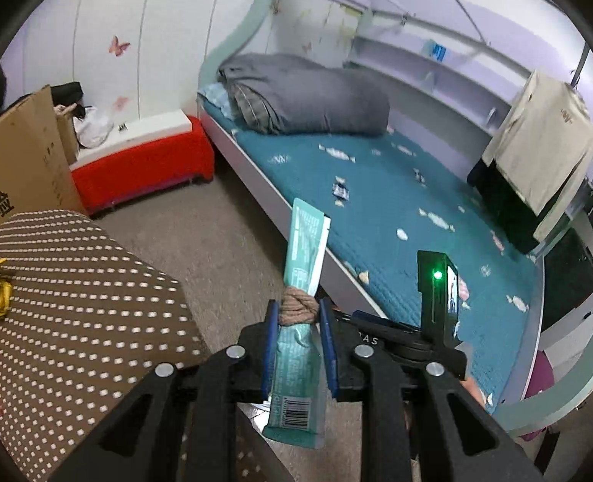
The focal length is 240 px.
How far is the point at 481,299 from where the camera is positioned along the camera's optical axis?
0.57 metres

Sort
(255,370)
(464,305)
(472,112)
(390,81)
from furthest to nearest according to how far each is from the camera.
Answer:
(390,81) > (472,112) > (464,305) > (255,370)

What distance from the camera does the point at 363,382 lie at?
0.212ft

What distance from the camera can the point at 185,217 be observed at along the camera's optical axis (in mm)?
1119

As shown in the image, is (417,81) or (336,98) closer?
(336,98)

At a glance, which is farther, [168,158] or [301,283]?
[168,158]

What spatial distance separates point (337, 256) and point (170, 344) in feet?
1.69

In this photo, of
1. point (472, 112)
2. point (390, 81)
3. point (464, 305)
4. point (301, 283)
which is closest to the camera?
point (301, 283)

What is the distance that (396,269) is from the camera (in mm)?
588

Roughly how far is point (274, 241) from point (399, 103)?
131.2cm

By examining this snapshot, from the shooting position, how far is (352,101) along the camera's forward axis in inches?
40.06

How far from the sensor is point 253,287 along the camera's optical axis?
0.95m

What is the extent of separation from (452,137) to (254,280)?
1447 mm

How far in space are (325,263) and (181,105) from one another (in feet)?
4.26

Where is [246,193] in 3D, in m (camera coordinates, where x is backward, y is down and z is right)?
(-1.328, -0.278, -0.293)

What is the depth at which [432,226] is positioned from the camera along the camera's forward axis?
764mm

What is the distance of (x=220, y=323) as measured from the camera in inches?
32.42

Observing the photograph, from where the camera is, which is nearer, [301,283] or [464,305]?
[301,283]

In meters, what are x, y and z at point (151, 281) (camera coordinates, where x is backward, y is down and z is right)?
(-0.155, 0.031, -0.112)

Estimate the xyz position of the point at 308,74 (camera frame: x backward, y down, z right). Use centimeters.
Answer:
(-94.6, -81.9, 5.9)

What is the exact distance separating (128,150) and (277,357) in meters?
1.21

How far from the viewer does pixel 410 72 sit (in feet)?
3.76

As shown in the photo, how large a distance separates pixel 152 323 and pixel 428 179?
1.26m
